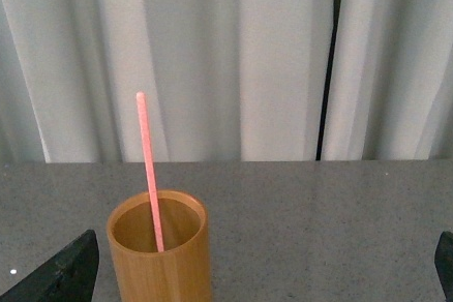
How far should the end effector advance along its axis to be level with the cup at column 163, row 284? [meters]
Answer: 0.145 m
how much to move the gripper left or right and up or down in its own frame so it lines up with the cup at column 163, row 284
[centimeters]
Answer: left 5.5 cm; down 17.7 cm
